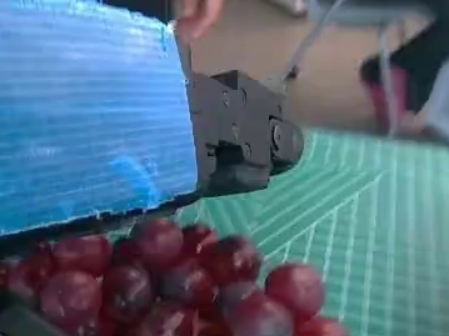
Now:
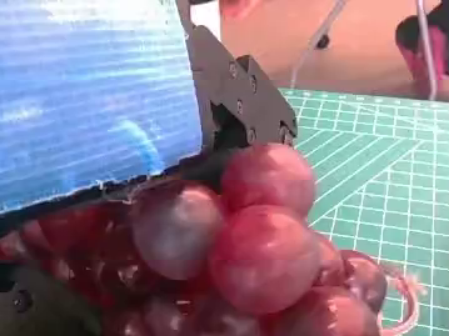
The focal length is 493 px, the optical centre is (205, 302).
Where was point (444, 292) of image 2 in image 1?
[398, 303]
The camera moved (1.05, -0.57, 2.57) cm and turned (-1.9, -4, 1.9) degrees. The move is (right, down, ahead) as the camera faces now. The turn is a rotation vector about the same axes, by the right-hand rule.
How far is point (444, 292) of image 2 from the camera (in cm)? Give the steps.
Same point in image 1: (398, 303)
Lens distortion: small
Without the rotation = (398, 303) rotated by (1.9, 4, -1.9) degrees = (439, 279)
Shift in y = 279 - 292 = -13 px
Pixels from centre = 279 - 302 = -23 px
Depth = (focal length * move down - pixels from centre * move ahead) / shift = (493 * (-0.57) - (-23) * 2.57) / (-13) = (-281.01 - (-59.11)) / (-13) = -221.9 / (-13) = 17.1 cm
